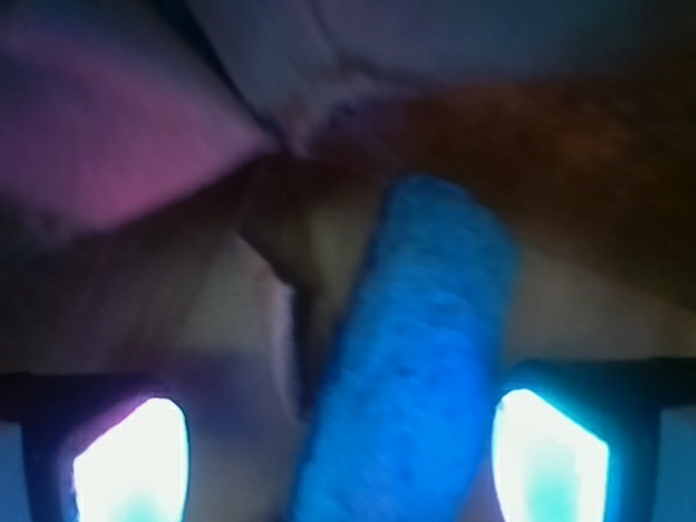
Can you tell how far point [489, 101] is from the camera?
(A) 35cm
(B) 19cm
(C) 5cm
(D) 10cm

D

So how far is point [368, 193] from point [605, 299]?
(A) 6cm
(B) 3cm

A

I need the actual distance from point [507, 179] to point [489, 101], not the on-screen one.
(A) 2cm
(B) 7cm
(C) 4cm

A

how far away is point [518, 103] from the camera in this shot
(A) 3cm
(B) 5cm
(C) 1cm
(D) 10cm

D

At what distance from the camera does point [368, 193] appear?
(A) 7cm
(B) 4cm
(C) 10cm

C

Tell me how far it is between point [676, 327] and point [634, 311]. [cm] Round it.

1cm

